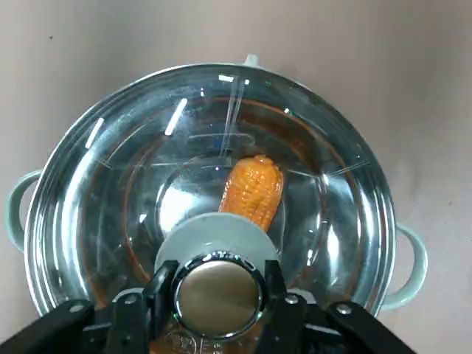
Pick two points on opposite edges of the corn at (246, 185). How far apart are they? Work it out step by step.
True span ≈ 5.0 cm
Edge pixels: (227, 177), (281, 200)
Span in pixels = √((281 - 227)² + (200 - 177)²) = 59 px
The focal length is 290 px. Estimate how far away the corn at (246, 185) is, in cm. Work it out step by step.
Depth = focal length × true span / span in pixels = 290 × 5.0 / 59 = 24.6 cm
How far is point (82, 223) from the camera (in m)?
0.201
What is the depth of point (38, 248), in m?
0.183
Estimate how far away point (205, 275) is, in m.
0.129
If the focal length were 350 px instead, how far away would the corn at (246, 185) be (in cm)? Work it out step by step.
Depth = focal length × true span / span in pixels = 350 × 5.0 / 59 = 29.7 cm
